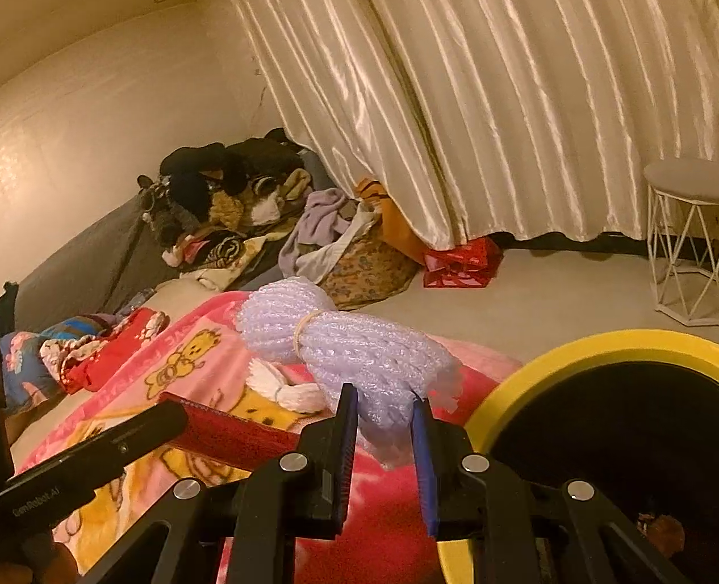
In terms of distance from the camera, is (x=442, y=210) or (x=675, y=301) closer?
(x=675, y=301)

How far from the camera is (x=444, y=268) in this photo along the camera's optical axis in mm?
1546

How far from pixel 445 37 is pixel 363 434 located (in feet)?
4.629

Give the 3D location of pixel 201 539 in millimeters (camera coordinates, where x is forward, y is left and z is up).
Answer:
(54, 35, -51)

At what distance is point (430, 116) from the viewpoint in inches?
50.35

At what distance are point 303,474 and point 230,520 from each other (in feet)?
0.070

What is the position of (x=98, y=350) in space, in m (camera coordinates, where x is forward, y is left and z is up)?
(1.080, 1.043, -0.213)

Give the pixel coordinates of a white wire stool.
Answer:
[696, 238]

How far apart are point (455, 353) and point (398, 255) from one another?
1.275m

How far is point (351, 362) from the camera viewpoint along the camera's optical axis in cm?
12.9

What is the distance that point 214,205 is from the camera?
1.687 meters

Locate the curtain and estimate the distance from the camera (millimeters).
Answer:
(500, 79), 1018 millimeters

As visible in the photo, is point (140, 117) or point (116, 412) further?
point (140, 117)

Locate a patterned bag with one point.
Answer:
(370, 267)

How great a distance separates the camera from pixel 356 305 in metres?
1.643

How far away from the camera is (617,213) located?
3.254ft

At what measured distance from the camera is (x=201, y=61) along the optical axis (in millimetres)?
2219

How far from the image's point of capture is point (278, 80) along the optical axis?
5.651 ft

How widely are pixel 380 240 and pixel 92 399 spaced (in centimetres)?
126.7

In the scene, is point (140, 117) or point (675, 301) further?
point (140, 117)
